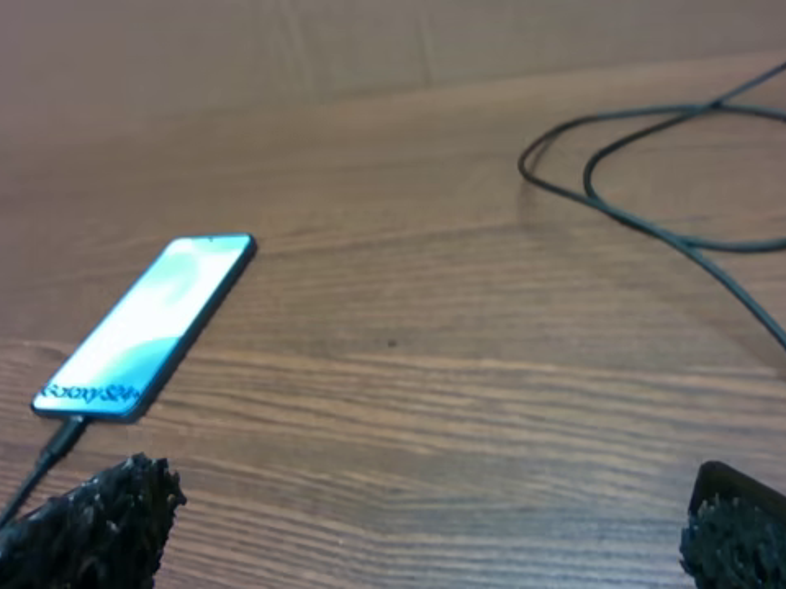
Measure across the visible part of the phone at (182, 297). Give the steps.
Real size: about 15.8 cm
Edges: (80, 414), (239, 234)
Apparent size = sqrt((239 - 80)^2 + (414 - 234)^2) = 240 px
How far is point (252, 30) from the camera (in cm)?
57.1
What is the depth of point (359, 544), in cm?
20.9
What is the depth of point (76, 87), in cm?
67.2
